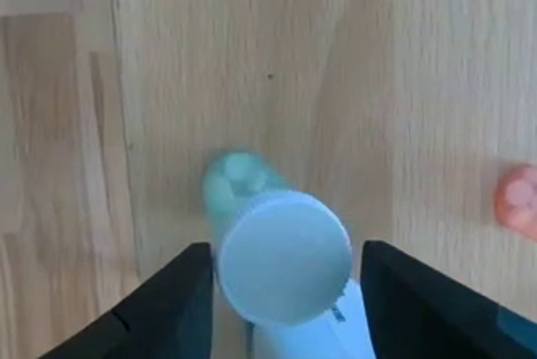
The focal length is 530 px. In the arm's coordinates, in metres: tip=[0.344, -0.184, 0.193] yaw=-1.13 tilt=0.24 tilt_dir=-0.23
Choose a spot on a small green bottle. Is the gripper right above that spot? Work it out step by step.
Small green bottle: pixel (236, 181)
Where the gripper would land: (296, 262)
Gap right in the image: about -0.007 m
Gap up in the image: about 0.009 m
Image right, in the arm's axes = (cos(yaw), sin(yaw)) = (cos(-1.13), sin(-1.13)) = (0.427, -0.904)
Image up, in the arm's axes = (-sin(yaw), cos(yaw)) = (0.904, 0.427)
Move = gap right * image right + gap up * image up = -0.007 * (0.427, -0.904) + 0.009 * (0.904, 0.427) = (0.005, 0.010) m
New position = tip + move = (0.344, -0.184) + (0.005, 0.010) = (0.349, -0.174) m
Length of the move = sqrt(0.005^2 + 0.010^2) = 0.011 m
Lined up (within 0.02 m)? 0.011 < 0.02, so yes
